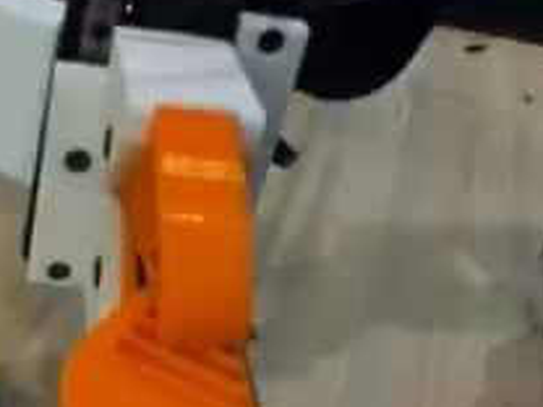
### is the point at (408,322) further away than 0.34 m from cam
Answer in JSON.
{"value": true}

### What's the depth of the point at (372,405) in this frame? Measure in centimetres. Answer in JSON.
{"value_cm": 44.3}

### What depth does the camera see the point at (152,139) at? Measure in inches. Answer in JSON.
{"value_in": 8.2}

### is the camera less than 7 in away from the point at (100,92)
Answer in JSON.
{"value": false}

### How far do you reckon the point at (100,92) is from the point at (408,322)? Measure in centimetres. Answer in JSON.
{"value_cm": 29.0}

